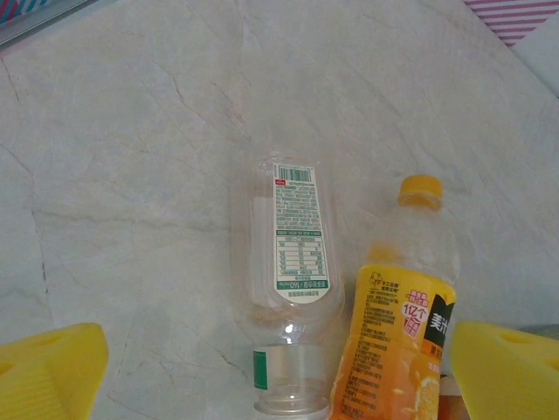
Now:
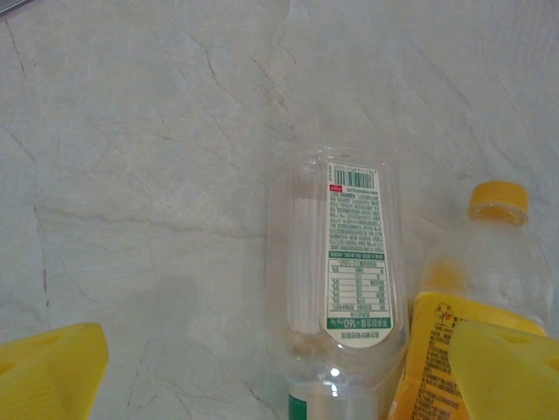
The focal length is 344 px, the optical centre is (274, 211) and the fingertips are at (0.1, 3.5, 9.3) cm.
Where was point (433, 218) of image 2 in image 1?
[372, 208]
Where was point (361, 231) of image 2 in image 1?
[301, 214]
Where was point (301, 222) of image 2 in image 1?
[254, 210]
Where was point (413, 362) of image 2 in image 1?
[355, 322]
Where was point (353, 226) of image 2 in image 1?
[295, 211]
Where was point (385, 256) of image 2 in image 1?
[322, 233]
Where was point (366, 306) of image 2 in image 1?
[307, 271]
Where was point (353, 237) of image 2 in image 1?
[295, 219]
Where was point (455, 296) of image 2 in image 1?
[384, 265]
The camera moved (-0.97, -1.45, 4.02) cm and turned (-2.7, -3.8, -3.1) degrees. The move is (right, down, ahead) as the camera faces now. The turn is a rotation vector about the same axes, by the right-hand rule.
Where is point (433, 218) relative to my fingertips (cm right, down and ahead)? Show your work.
In image 1: (372, 208)
Lens distortion: small
With the camera's turn undone = (372, 208) rotated by (2.7, 3.8, 3.1) degrees = (398, 198)
Disparity in x = 398 - 433 = -35 px
Pixels from centre = 398 - 274 = 124 px
Depth = (focal length × move right - pixels from centre × move ahead) / disparity = (344 × (-0.97) - 124 × 4.02) / (-35) = (-333.68 - 498.48) / (-35) = -832.16 / (-35) = 23.8 cm
Right of the camera = (x - centre x) × depth / focal length = (433 - 274) × 23.8 / 344 = 11.0 cm
Down from the camera = (y - centre y) × depth / focal length = (218 - 211) × 23.8 / 344 = 0.5 cm
From the fingertips = (right, down, depth) - fingertips = (11.0, 0.5, 23.8) - (0.1, 3.5, 9.3) = (10.9, -3.0, 14.5) cm
Would the fingertips close on that exact spot? no
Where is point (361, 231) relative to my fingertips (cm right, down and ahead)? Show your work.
In image 1: (301, 214)
Lens distortion: small
With the camera's turn undone = (301, 214) rotated by (2.7, 3.8, 3.1) degrees = (324, 200)
Disparity in x = 324 - 361 = -37 px
Pixels from centre = 324 - 274 = 50 px
Depth = (focal length × move right - pixels from centre × move ahead) / disparity = (344 × (-0.97) - 50 × 4.02) / (-37) = (-333.68 - 201) / (-37) = -534.68 / (-37) = 14.5 cm
Right of the camera = (x - centre x) × depth / focal length = (361 - 274) × 14.5 / 344 = 3.7 cm
Down from the camera = (y - centre y) × depth / focal length = (231 - 211) × 14.5 / 344 = 0.8 cm
From the fingertips = (right, down, depth) - fingertips = (3.7, 0.8, 14.5) - (0.1, 3.5, 9.3) = (3.6, -2.7, 5.2) cm
Would the fingertips close on that exact spot? no
